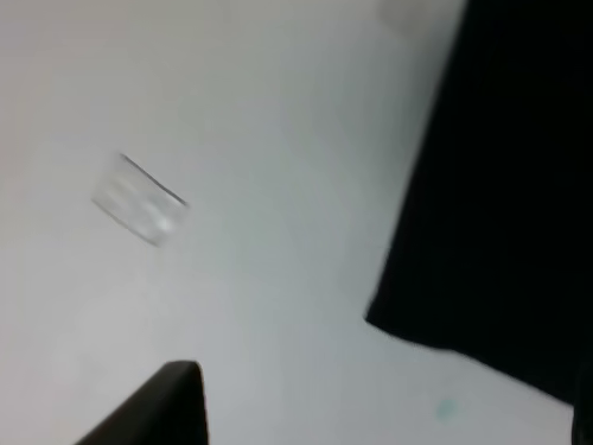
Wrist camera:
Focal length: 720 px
How long is a straight line from the fingertips to the dark cloth at x=565, y=226?
A) 14.6 centimeters B) 22.4 centimeters
=> A
